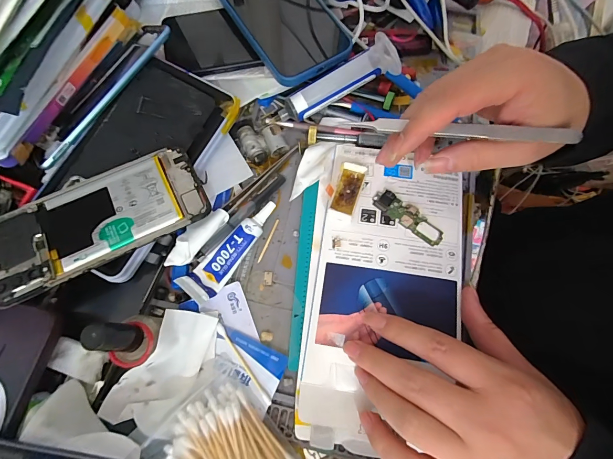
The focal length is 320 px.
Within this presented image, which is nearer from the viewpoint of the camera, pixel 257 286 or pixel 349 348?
pixel 349 348

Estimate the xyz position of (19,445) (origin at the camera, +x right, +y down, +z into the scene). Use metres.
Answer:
(-0.166, 0.125, 0.184)

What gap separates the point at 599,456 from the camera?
0.177m

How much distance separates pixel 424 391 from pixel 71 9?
37.9cm

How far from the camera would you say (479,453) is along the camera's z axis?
0.172 meters

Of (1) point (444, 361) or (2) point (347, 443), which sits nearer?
(1) point (444, 361)

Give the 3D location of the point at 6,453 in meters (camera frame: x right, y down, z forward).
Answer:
(-0.172, 0.128, 0.182)

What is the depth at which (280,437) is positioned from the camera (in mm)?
229

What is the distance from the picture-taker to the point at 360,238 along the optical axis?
26.9 cm

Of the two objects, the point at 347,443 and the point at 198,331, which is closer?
the point at 347,443

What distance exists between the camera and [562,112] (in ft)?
0.665

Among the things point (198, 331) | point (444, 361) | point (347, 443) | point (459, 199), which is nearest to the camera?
point (444, 361)

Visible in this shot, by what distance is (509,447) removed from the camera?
169 millimetres

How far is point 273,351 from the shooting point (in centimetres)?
24.9

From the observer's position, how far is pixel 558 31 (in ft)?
1.286

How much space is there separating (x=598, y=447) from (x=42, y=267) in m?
0.373

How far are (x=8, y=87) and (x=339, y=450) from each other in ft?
1.161

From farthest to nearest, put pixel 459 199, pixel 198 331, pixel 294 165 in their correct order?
pixel 294 165
pixel 459 199
pixel 198 331

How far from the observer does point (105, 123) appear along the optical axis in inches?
10.75

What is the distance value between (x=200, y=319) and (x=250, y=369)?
0.055m

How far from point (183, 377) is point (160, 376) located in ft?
0.056

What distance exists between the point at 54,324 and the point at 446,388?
0.259m

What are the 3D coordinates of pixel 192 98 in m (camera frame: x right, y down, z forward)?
(-0.102, -0.117, 0.285)
